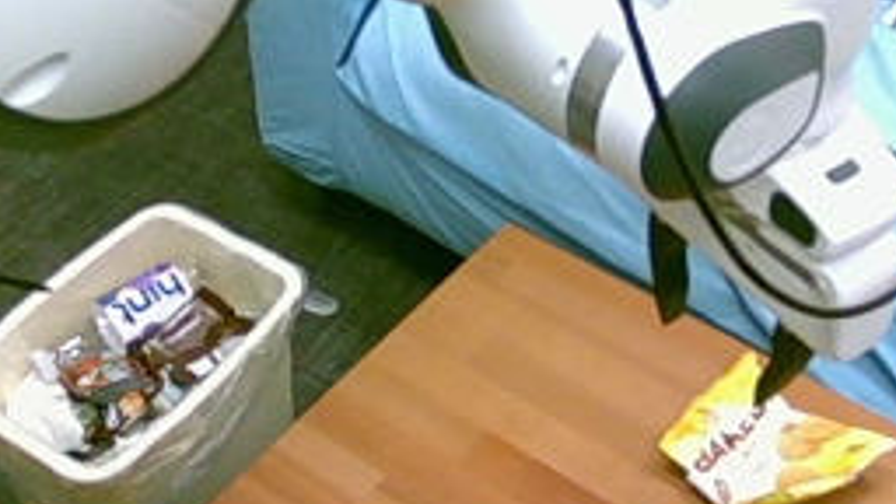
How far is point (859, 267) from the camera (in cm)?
70.5
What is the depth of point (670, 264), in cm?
87.1
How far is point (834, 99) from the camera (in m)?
0.686
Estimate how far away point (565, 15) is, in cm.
63.1
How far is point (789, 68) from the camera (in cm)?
60.8
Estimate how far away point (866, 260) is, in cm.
70.6
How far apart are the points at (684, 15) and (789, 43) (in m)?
0.050
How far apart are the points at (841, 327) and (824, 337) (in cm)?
2.3
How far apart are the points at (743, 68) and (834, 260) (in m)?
0.151
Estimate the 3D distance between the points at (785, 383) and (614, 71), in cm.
30.8
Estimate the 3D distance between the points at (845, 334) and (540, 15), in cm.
24.4
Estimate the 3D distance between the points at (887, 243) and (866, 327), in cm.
4.8
